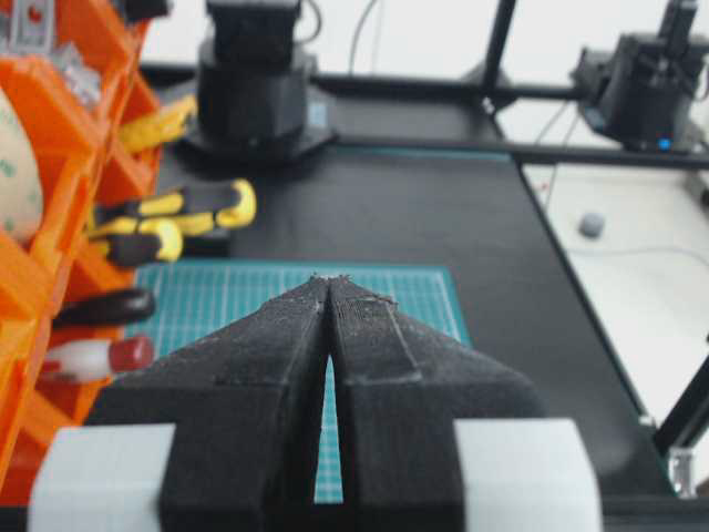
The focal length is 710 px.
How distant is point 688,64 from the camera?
0.819 metres

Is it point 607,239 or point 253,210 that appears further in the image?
point 607,239

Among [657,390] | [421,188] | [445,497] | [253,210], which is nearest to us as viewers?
[445,497]

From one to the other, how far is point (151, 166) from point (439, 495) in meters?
0.464

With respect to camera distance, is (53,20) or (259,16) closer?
(53,20)

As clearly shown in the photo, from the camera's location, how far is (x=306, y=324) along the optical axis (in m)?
0.113

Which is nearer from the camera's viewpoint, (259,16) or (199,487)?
(199,487)

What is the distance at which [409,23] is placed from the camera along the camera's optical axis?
207.0 cm

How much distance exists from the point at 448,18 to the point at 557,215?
2.210ft

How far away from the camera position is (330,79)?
940mm

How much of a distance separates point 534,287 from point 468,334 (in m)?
0.101

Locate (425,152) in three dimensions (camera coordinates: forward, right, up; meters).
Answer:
(0.834, 0.100, 0.129)

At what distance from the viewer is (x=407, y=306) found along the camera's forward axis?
2.051ft

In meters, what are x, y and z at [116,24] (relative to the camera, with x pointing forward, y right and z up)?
(0.391, -0.125, 0.132)

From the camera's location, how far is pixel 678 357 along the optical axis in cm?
171.5

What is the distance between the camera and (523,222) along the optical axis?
744 millimetres

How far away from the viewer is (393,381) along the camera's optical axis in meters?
0.076

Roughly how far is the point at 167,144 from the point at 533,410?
76.1 centimetres

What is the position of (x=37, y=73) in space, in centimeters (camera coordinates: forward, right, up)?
(28.5, -12.3, 7.6)

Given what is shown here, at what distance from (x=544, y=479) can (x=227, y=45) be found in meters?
0.726

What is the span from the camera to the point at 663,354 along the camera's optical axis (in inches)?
67.73

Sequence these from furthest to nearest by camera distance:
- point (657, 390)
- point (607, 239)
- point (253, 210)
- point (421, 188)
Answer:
point (607, 239) > point (657, 390) > point (421, 188) > point (253, 210)

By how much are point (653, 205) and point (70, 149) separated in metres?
2.237
